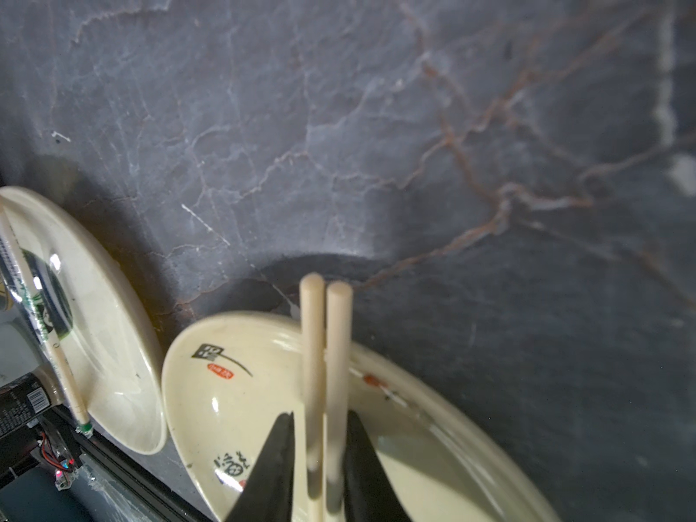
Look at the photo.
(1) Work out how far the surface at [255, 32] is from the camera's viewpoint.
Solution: The depth is 6.8 cm.
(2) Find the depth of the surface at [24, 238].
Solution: That's 14.8 cm.
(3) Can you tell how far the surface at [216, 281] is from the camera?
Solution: Looks like 10.5 cm.
